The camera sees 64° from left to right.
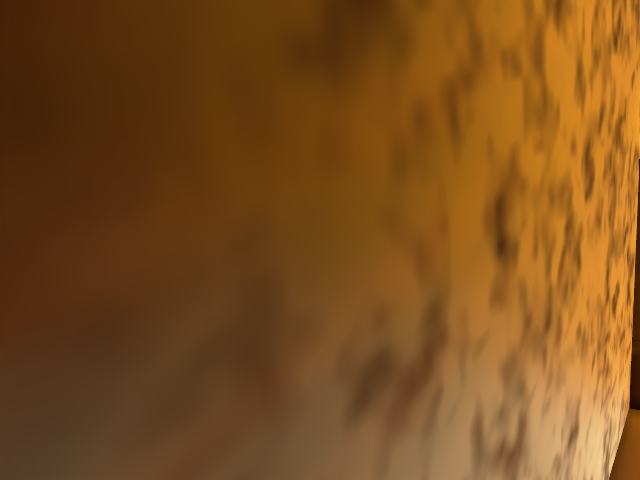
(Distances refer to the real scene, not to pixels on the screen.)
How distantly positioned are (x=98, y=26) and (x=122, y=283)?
4.5 centimetres

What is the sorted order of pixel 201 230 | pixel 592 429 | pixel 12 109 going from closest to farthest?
1. pixel 12 109
2. pixel 201 230
3. pixel 592 429

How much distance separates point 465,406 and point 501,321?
0.178ft

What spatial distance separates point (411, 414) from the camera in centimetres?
19.4

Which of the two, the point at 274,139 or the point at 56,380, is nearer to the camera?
the point at 56,380

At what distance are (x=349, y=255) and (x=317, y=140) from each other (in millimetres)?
36

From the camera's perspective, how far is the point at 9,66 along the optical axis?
0.256 feet

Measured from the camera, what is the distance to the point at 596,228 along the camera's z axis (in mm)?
455

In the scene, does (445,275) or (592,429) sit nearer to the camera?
(445,275)

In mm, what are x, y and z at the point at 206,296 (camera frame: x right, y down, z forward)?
(-25, 12, 111)

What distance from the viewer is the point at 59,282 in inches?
3.40

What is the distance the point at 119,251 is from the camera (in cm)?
9.4

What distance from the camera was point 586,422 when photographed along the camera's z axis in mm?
485

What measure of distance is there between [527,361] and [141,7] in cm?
29.3

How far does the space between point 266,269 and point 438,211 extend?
9.6 cm

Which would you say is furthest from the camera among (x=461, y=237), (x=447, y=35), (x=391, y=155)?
(x=461, y=237)

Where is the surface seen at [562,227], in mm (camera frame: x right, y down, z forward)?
(168, -9, 357)

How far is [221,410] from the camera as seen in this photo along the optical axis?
11.7 centimetres

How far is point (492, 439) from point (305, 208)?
200 millimetres

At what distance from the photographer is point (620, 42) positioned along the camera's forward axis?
0.483 meters

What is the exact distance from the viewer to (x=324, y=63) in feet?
0.452

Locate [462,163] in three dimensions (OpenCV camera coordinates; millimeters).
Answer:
(59, -32, 214)

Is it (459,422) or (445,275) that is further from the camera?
(459,422)
